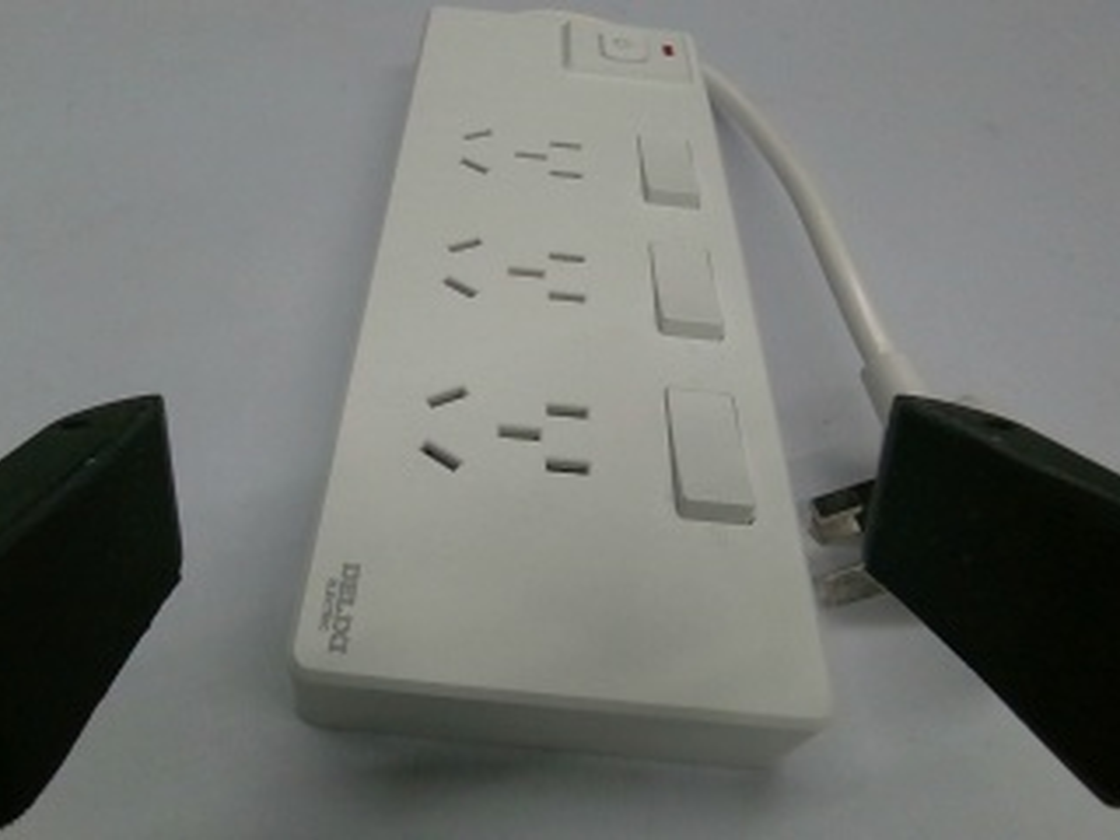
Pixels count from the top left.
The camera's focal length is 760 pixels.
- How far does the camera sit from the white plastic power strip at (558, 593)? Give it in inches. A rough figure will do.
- Approximately 5 inches
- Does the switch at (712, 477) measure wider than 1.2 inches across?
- No
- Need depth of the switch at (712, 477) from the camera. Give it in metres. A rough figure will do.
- Approximately 0.14 metres
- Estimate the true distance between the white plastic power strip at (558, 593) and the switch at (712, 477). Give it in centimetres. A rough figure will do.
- Approximately 4 centimetres
